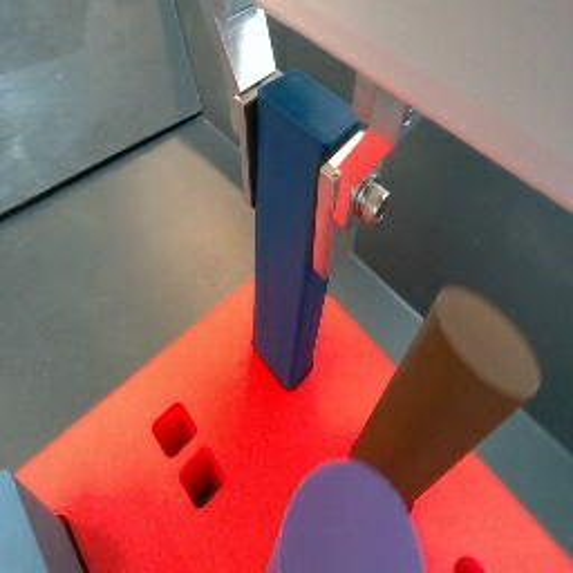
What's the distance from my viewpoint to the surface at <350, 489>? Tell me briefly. Maybe 83 millimeters.
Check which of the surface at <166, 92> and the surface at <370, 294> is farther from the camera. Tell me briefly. The surface at <166, 92>, I'd say.
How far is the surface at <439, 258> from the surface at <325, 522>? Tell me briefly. Around 247 millimeters, point to point.
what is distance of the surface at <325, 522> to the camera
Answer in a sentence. It's about 79 millimeters away.
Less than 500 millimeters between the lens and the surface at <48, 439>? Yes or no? Yes
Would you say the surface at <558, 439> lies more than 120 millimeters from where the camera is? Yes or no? Yes
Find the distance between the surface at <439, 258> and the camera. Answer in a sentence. That's 287 millimeters.
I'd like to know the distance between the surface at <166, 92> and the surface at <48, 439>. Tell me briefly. roughly 291 millimeters
